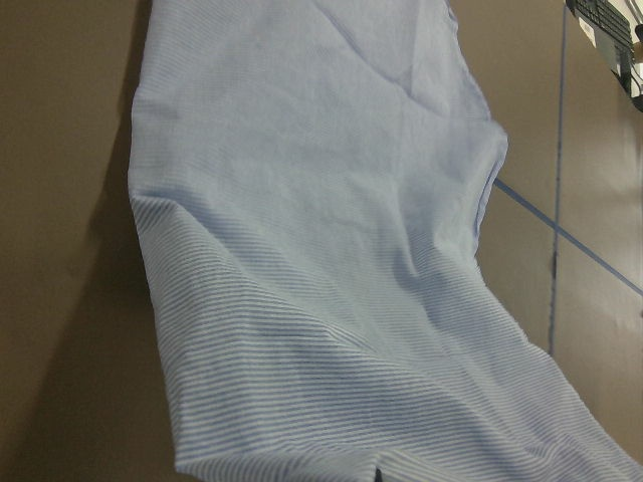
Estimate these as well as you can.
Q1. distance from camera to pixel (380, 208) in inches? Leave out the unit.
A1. 11.5

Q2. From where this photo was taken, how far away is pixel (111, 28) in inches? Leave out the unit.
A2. 8.5

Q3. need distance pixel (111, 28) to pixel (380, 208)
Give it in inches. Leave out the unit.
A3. 6.8

